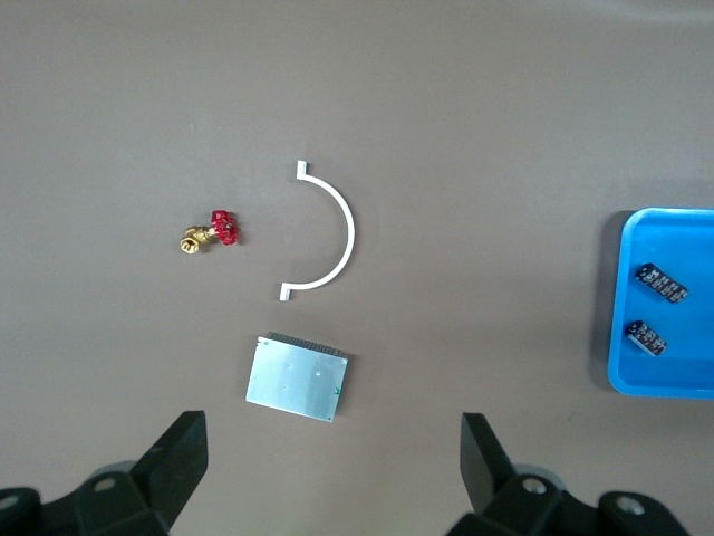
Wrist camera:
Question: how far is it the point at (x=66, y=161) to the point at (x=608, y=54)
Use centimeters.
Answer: They're about 78.0 centimeters apart.

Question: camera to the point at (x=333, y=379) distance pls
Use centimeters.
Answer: 61.2 centimeters, roughly.

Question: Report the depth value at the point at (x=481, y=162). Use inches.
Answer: Roughly 23.8 inches.

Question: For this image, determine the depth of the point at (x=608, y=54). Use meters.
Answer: The depth is 0.581 meters.

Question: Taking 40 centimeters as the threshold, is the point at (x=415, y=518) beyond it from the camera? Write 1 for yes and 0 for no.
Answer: 1

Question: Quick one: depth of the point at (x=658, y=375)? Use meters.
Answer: Looks like 0.619 meters.

